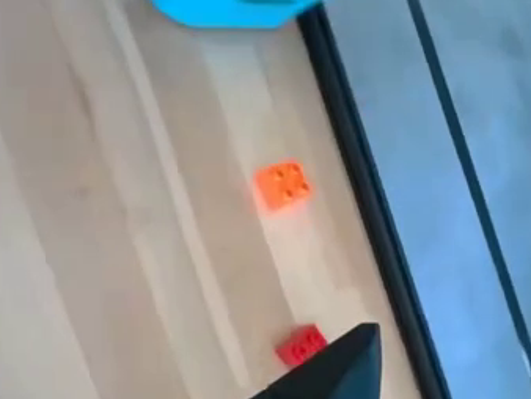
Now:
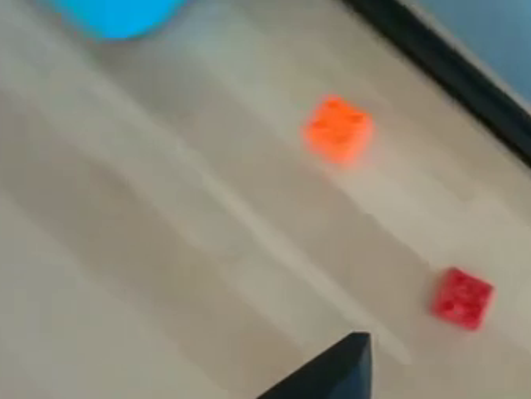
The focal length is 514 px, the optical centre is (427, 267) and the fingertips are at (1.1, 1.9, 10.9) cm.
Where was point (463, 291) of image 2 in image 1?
[308, 347]
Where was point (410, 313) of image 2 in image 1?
[262, 347]
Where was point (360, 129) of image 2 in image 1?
[300, 195]
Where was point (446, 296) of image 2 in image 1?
[296, 346]
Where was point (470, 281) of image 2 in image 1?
[317, 341]
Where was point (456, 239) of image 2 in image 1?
[319, 310]
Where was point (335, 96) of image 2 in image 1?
[299, 163]
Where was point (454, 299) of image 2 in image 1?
[300, 350]
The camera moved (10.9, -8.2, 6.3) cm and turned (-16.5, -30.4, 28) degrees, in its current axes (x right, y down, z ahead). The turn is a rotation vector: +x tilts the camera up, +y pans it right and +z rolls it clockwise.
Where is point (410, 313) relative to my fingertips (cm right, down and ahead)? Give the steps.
In image 1: (262, 347)
Lens distortion: small
Corrected for the turn = (262, 347) rotated by (16.5, 30.4, -28) degrees = (553, 200)
Disparity in x = 553 - 410 = 143 px
Pixels from centre = 553 - 427 = 126 px
Depth = (focal length * move right - pixels from centre * move ahead) / disparity = (514 * 10.9 - 126 * 6.3) / 143 = (5602.6 - 793.8) / 143 = 4808.8 / 143 = 33.6 cm
Right of the camera = (x - centre x) * depth / focal length = (410 - 427) * 33.6 / 514 = -1.1 cm
Down from the camera = (y - centre y) * depth / focal length = (313 - 267) * 33.6 / 514 = 3.0 cm
From the fingertips = (right, down, depth) - fingertips = (-1.1, 3.0, 33.6) - (1.1, 1.9, 10.9) = (-2.2, 1.1, 22.7) cm
Would the fingertips close on that exact spot? no
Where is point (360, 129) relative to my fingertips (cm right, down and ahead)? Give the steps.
In image 1: (300, 195)
Lens distortion: small
Corrected for the turn = (300, 195) rotated by (16.5, 30.4, -28) degrees = (511, 43)
Disparity in x = 511 - 360 = 151 px
Pixels from centre = 511 - 427 = 84 px
Depth = (focal length * move right - pixels from centre * move ahead) / disparity = (514 * 10.9 - 84 * 6.3) / 151 = (5602.6 - 529.2) / 151 = 5073.4 / 151 = 33.6 cm
Right of the camera = (x - centre x) * depth / focal length = (360 - 427) * 33.6 / 514 = -4.4 cm
Down from the camera = (y - centre y) * depth / focal length = (129 - 267) * 33.6 / 514 = -9.0 cm
From the fingertips = (right, down, depth) - fingertips = (-4.4, -9.0, 33.6) - (1.1, 1.9, 10.9) = (-5.5, -10.9, 22.7) cm
Would the fingertips close on that exact spot? no
